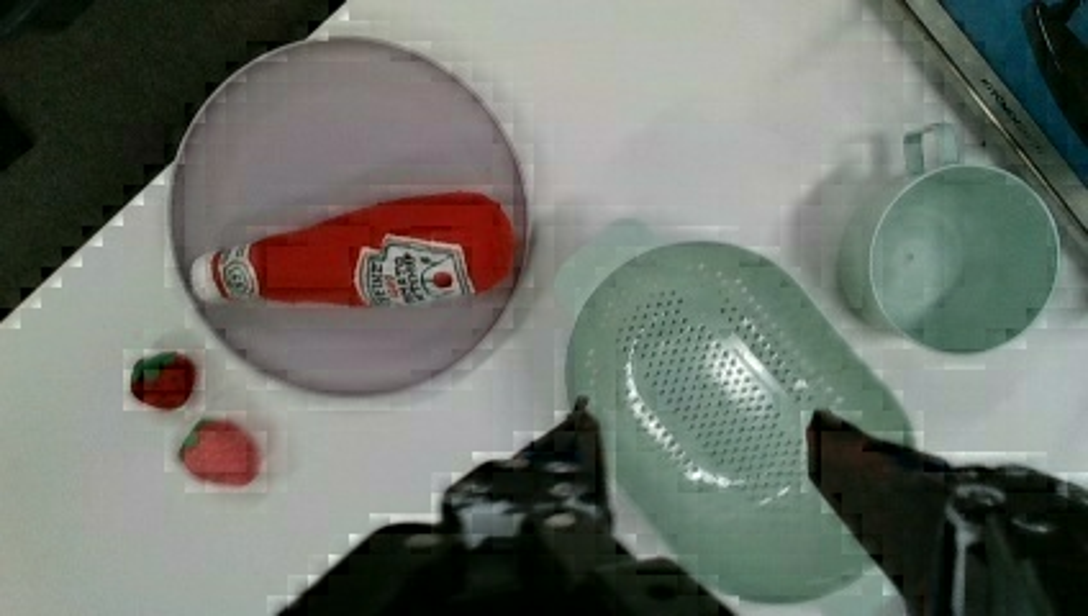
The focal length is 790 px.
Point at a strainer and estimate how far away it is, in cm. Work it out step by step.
Location: (709, 355)
Edges: (624, 489), (831, 324)
Span in the image = √((831 - 624)² + (489 - 324)²) = 265 px
True span ≈ 17.4 cm
Depth = focal length · true span / span in the image = 790 · 17.4 / 265 = 51.9 cm
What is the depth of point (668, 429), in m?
0.53
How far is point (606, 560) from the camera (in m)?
0.10
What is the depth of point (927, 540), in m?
0.13
